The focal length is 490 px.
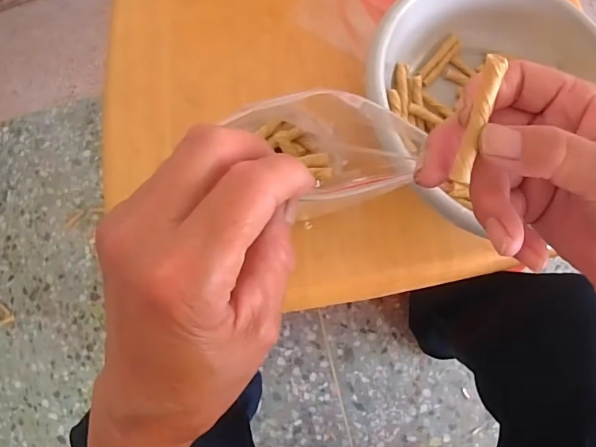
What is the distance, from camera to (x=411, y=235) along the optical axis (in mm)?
315

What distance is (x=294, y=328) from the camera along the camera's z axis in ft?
2.347

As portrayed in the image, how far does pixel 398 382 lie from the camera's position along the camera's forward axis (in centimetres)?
69.9

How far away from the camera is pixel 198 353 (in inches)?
5.43

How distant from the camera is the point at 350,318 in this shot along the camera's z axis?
715 mm

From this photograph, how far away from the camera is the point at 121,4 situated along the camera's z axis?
0.356 metres

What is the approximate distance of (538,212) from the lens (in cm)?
19.0

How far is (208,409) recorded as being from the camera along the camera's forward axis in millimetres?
154
